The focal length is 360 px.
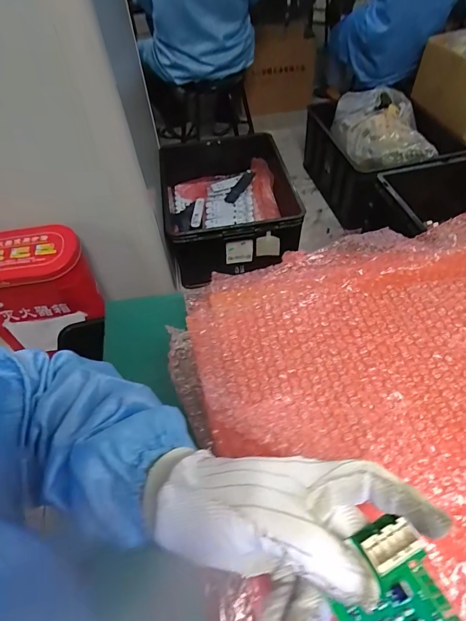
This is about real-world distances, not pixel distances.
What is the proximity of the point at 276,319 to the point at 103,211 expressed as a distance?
58.9 centimetres

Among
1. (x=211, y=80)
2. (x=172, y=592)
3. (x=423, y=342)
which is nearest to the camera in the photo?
(x=172, y=592)

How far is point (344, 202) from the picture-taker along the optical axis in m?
1.56

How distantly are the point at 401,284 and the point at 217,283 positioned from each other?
21.4 centimetres

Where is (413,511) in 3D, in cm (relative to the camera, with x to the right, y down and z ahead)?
(9.6, 10.8, 19.5)

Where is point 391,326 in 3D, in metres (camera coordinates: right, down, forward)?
(0.168, 0.017, 0.388)

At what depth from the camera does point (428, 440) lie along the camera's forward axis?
12.36 inches

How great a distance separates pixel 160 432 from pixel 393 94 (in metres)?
1.97

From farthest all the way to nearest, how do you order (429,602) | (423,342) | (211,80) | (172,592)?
1. (211,80)
2. (423,342)
3. (172,592)
4. (429,602)

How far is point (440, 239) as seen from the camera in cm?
44.2

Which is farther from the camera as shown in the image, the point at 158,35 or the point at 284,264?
the point at 158,35

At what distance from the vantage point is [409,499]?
19.7cm

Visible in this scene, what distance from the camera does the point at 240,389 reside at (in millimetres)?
334

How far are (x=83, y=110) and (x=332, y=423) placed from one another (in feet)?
1.40

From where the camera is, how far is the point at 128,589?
0.969 feet

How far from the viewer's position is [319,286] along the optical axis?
16.09 inches

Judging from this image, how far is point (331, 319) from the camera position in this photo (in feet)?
1.28

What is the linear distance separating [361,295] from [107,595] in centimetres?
36.9

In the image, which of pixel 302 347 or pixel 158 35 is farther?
pixel 158 35

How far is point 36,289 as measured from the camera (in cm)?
92.3

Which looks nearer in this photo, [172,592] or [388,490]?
[388,490]

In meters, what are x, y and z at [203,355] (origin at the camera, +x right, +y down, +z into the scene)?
(-0.030, 0.045, 0.365)

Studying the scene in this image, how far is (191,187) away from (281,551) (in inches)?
69.52
